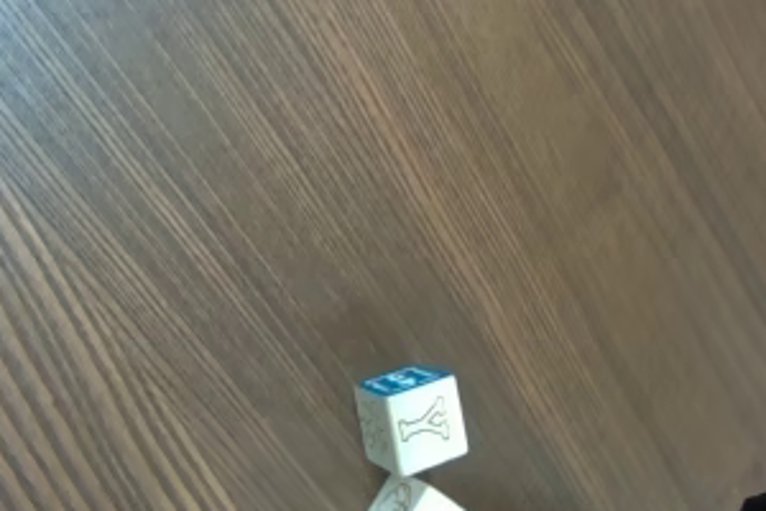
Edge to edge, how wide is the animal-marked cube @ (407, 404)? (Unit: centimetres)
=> Looks like 3.7 centimetres.
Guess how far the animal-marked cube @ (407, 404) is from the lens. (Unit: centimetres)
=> I'd say 29.6 centimetres.
